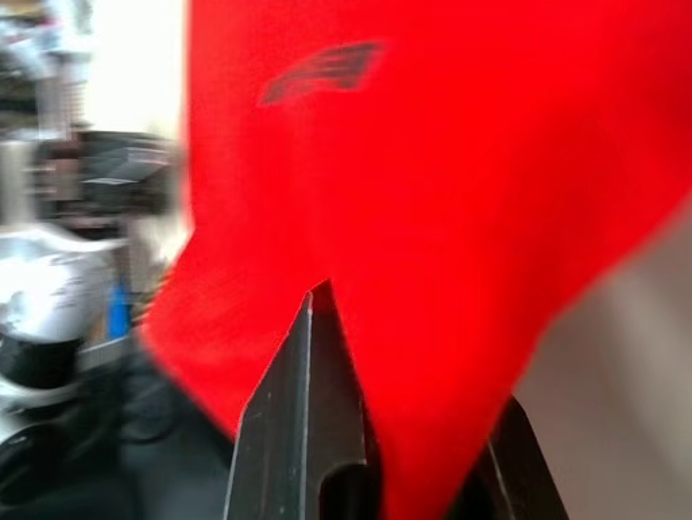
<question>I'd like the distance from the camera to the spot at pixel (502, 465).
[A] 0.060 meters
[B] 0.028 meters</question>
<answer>[A] 0.060 meters</answer>
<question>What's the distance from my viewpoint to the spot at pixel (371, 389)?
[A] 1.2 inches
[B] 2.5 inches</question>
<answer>[B] 2.5 inches</answer>
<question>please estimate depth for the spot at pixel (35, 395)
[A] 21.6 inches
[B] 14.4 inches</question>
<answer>[B] 14.4 inches</answer>
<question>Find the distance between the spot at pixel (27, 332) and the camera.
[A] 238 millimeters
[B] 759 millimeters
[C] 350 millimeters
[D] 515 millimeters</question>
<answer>[C] 350 millimeters</answer>
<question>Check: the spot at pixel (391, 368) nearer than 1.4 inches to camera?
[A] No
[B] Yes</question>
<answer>[A] No</answer>
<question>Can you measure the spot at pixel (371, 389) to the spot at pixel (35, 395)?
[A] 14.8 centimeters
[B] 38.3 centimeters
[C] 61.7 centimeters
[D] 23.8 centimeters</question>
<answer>[B] 38.3 centimeters</answer>
